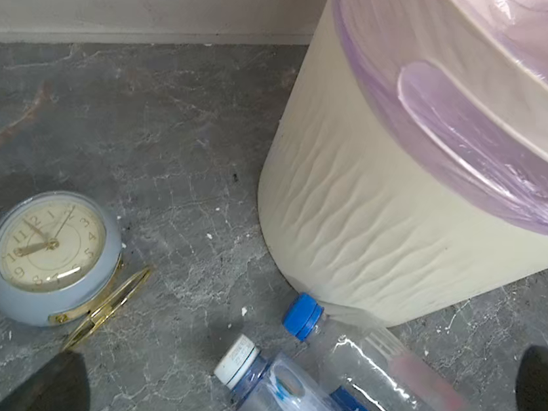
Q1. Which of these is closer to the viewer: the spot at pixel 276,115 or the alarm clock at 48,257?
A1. The alarm clock at 48,257.

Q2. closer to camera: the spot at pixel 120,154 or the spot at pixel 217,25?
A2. The spot at pixel 120,154.

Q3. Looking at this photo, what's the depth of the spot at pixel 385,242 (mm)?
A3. 288 mm.

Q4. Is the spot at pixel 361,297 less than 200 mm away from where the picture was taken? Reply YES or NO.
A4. NO.

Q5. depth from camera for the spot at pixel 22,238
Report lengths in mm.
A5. 325 mm.

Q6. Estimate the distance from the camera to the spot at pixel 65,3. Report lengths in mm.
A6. 448 mm.

